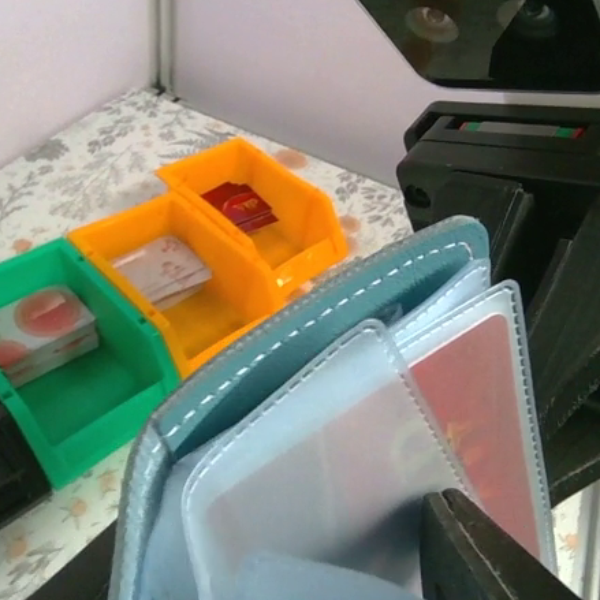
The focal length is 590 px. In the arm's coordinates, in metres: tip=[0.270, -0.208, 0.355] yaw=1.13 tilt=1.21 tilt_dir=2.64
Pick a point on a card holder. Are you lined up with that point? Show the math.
Card holder: pixel (302, 330)
Where the gripper would land if lowered straight down: (307, 521)
Offset right in the picture ~ -0.006 m
Offset up in the picture ~ 0.010 m
Picture right, in the arm's axes = (cos(yaw), sin(yaw)) = (cos(1.13), sin(1.13)) = (0.427, 0.904)
Picture up, in the arm's axes = (-sin(yaw), cos(yaw)) = (-0.904, 0.427)
Move = offset right * picture right + offset up * picture up = -0.006 * (0.427, 0.904) + 0.010 * (-0.904, 0.427) = (-0.012, -0.001) m
Goal = tip + move = (0.270, -0.208) + (-0.012, -0.001) = (0.258, -0.209) m
Distance to move = sqrt((-0.012)**2 + (-0.001)**2) = 0.012 m
Lined up (within 0.02 m)? 0.012 < 0.02, so yes
